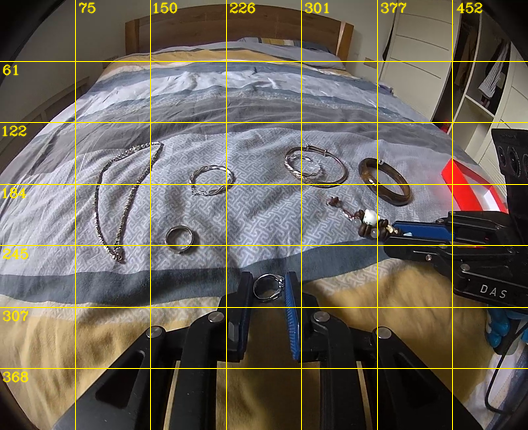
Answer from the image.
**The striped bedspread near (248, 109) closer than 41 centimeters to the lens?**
yes

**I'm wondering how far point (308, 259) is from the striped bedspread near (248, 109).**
26.6 centimeters

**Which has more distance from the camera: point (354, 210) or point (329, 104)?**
point (329, 104)

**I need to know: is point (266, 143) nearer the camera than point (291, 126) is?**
yes

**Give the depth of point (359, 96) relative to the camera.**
54.8 centimeters

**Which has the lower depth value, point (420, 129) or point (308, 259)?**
point (308, 259)

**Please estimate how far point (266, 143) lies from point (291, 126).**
6.9 centimeters

